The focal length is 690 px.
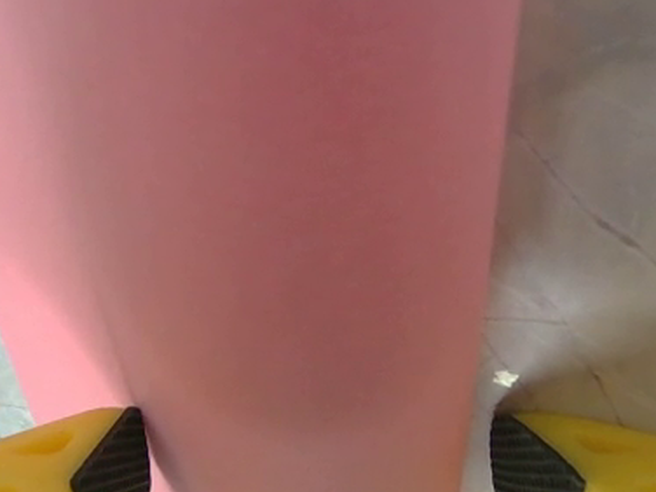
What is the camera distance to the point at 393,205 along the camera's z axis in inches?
2.81

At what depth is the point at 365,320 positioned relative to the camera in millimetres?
81

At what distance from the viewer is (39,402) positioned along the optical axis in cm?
13.1

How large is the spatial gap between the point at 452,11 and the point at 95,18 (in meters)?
0.038

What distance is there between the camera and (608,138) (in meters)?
0.064

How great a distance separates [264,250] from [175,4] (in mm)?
29

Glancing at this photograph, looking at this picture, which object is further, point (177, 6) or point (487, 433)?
point (487, 433)

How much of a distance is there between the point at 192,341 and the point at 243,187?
0.026 metres

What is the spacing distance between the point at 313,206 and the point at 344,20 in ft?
0.069

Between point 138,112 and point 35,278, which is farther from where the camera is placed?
point 35,278

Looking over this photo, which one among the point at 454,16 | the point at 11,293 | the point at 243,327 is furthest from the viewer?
the point at 11,293

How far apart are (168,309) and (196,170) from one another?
0.023m

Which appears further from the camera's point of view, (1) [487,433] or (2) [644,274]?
(1) [487,433]

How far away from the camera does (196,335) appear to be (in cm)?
9.0

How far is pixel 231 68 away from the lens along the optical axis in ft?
0.221

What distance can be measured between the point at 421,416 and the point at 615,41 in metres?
0.052

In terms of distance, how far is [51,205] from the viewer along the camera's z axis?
0.090 m

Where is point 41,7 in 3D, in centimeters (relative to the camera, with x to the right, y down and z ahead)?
(-3.1, -2.6, 7.2)

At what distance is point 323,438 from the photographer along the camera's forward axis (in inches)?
3.72

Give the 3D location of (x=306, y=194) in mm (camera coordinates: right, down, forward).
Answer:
(-2, -6, 73)

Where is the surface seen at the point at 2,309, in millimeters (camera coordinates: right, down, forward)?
(-56, 11, 119)

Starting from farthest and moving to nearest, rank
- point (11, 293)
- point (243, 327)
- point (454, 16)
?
point (11, 293)
point (243, 327)
point (454, 16)

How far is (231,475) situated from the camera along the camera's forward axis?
0.103 meters
